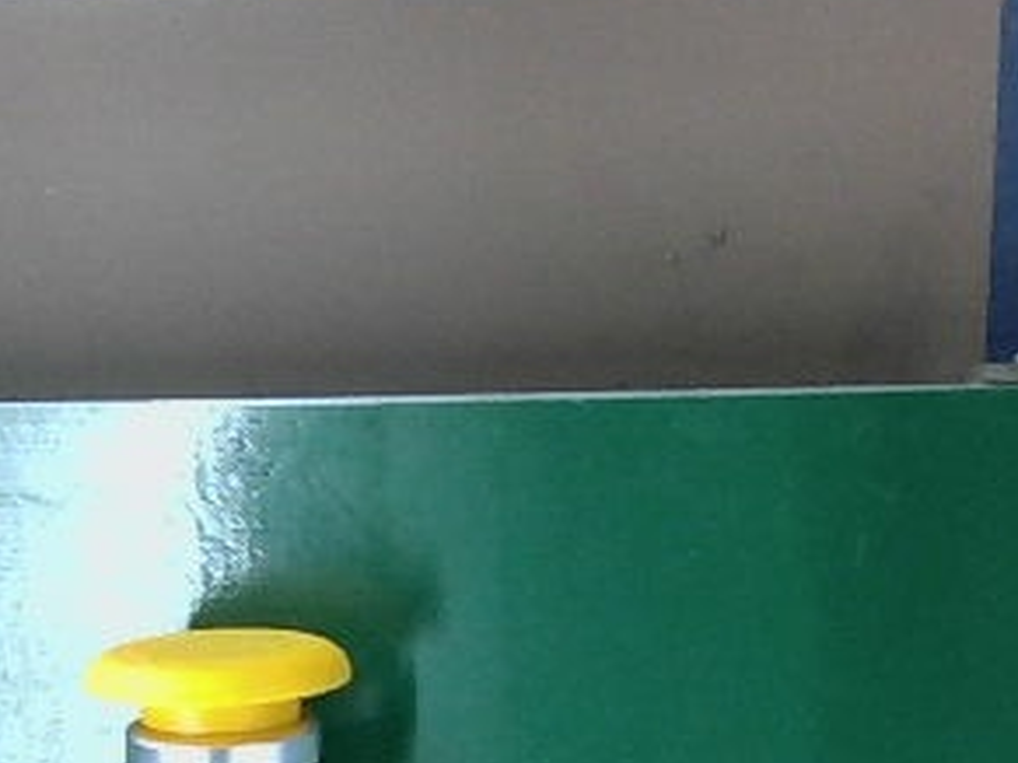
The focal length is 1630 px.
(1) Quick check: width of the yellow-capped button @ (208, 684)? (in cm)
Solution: 1.8
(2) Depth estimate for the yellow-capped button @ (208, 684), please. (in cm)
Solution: 24.1
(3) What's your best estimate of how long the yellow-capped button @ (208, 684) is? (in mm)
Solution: 38
